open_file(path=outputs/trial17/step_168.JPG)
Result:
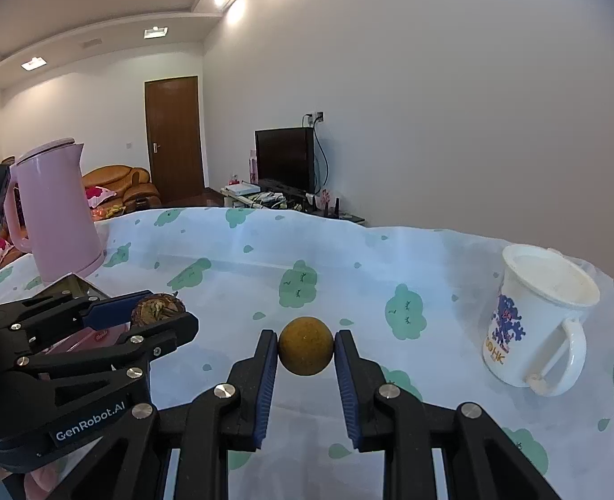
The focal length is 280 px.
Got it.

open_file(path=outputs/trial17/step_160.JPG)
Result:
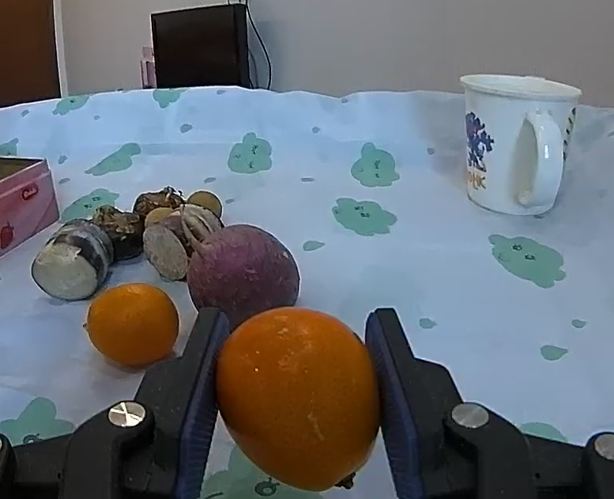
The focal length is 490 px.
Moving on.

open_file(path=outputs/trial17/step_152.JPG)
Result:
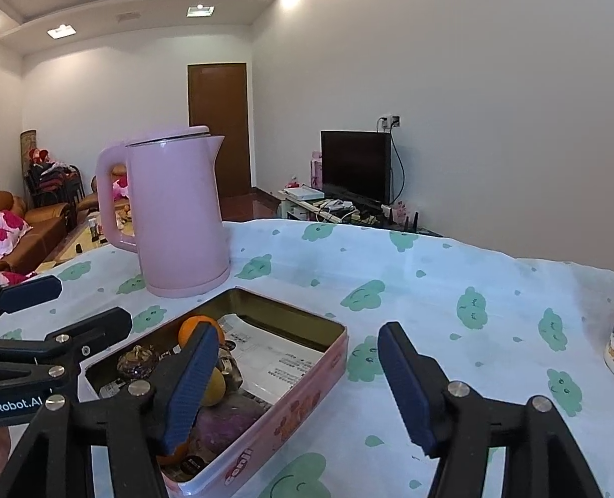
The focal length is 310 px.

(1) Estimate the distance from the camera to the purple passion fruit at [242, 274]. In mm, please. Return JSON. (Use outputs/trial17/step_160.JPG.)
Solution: {"answer_mm": 198}
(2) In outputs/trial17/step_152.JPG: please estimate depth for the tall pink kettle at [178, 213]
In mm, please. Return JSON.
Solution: {"answer_mm": 374}
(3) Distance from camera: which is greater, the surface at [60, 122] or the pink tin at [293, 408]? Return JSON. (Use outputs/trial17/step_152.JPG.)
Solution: {"answer": "surface at [60, 122]"}
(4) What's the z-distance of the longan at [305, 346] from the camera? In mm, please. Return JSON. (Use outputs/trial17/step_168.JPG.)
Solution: {"answer_mm": 113}
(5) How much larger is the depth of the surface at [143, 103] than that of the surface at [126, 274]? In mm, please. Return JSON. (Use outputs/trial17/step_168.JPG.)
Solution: {"answer_mm": 2865}
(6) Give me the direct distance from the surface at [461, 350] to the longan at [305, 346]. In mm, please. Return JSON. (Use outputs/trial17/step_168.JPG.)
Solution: {"answer_mm": 180}
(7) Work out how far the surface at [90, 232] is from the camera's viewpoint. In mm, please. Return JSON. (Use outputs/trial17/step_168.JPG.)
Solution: {"answer_mm": 358}
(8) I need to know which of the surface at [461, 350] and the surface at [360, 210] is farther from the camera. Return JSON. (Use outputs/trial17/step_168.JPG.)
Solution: {"answer": "surface at [360, 210]"}
